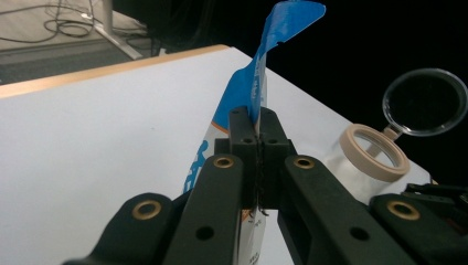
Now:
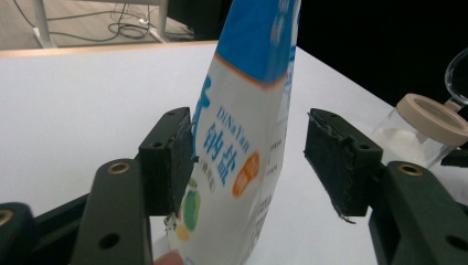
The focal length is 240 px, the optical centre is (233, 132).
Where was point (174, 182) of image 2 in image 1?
on the gripper
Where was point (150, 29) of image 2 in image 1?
[96, 25]
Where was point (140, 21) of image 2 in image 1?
[83, 16]
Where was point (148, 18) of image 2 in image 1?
[92, 12]
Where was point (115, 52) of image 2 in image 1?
[18, 98]
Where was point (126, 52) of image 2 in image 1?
[35, 96]
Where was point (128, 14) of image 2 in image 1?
[68, 9]
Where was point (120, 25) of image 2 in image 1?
[59, 22]
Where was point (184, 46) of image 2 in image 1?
[114, 75]
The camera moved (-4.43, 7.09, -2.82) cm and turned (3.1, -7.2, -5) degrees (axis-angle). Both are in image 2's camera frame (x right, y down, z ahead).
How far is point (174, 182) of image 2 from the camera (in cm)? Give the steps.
Match in image 1: it moves with the camera, so can't triangulate
Depth ≈ 8.3 cm
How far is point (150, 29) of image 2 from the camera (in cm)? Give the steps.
Match in image 1: (96, 25)
Lens distortion: small
With the camera's turn undone = (96, 25) rotated by (-3.1, 7.2, 5) degrees = (144, 36)
Disparity in y = 36 − 29 = 7 px, too small to triangulate
Depth ≈ 196.9 cm
